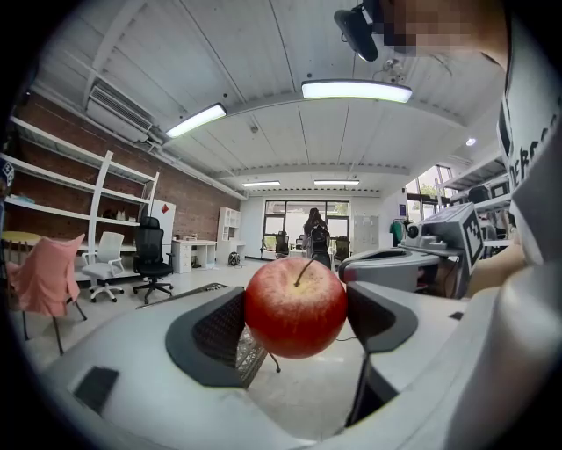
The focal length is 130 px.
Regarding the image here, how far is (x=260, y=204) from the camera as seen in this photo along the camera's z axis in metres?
4.548

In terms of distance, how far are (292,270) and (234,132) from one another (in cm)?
247.2

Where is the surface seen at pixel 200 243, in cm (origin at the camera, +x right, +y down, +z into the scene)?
(-204.0, 49.4, 270.6)

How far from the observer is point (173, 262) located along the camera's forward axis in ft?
6.983

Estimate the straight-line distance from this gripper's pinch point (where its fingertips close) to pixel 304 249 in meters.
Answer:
2.172

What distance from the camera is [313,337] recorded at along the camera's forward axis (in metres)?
0.073

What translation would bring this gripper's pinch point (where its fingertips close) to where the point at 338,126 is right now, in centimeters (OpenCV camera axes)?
(70.7, -143.9, 149.8)

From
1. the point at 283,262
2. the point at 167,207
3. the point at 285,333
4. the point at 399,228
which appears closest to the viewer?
the point at 285,333

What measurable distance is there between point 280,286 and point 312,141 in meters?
2.450

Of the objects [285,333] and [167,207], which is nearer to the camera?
[285,333]

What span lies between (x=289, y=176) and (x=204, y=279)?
10.209 feet

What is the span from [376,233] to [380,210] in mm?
830

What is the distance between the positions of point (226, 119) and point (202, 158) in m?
1.467

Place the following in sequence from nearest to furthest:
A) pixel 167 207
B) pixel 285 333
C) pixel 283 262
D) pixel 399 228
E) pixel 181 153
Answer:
pixel 285 333
pixel 283 262
pixel 167 207
pixel 181 153
pixel 399 228

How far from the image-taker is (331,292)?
0.091 meters

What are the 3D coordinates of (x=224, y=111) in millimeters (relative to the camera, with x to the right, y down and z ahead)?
(-717, -1226, 1126)

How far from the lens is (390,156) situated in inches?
81.05

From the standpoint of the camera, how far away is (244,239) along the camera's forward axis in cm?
450.8

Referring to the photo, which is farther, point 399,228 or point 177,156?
point 399,228

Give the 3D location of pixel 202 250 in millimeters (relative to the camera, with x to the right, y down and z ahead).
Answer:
(-2115, 695, 2860)

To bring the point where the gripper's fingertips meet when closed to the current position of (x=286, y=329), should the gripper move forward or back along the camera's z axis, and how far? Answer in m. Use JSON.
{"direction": "back", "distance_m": 0.036}

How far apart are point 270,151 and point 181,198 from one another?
2.280m

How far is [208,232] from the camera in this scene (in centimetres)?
338.5

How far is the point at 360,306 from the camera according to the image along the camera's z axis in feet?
0.270

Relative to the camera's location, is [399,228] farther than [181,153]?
Yes

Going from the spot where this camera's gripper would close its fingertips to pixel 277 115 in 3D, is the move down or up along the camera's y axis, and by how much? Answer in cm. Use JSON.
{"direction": "up", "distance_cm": 150.0}

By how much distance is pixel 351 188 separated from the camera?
3.982 metres
